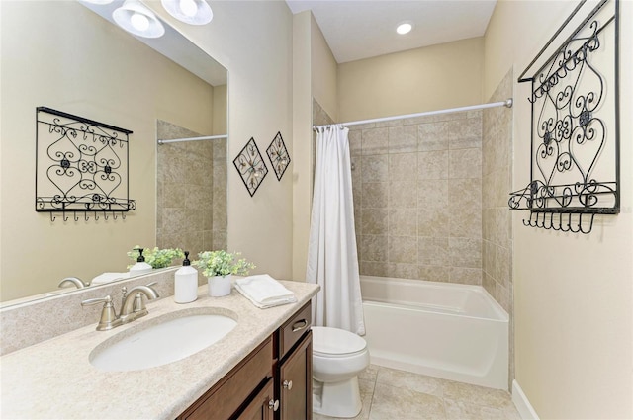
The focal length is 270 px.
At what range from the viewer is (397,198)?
2971mm

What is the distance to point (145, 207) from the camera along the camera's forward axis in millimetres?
1102

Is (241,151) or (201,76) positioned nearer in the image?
(201,76)

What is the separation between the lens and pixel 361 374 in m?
2.09

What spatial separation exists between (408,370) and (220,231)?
5.88 feet

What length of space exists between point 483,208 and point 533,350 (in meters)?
1.40

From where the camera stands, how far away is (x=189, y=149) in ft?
4.33

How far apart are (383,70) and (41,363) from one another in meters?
3.33

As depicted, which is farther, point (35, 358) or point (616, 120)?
point (616, 120)

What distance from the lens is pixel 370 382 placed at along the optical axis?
6.47ft

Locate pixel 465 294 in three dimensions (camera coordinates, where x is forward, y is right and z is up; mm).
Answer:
(2645, 1449, -818)

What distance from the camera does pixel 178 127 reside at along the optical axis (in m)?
1.25

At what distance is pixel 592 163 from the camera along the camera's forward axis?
103cm

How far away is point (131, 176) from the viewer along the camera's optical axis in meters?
1.04

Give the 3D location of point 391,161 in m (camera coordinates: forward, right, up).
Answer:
(2.99, 0.82, 0.53)

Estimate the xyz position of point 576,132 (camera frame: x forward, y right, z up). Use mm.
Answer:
(1131, 1081, 321)

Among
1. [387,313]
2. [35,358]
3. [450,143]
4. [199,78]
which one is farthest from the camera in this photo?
[450,143]

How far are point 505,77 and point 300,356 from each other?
7.63ft

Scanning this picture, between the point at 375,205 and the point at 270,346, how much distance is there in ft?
7.55

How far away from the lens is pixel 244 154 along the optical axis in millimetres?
1687

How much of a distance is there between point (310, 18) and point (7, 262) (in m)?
2.48

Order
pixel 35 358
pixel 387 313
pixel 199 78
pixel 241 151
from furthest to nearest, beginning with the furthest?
pixel 387 313 > pixel 241 151 > pixel 199 78 > pixel 35 358
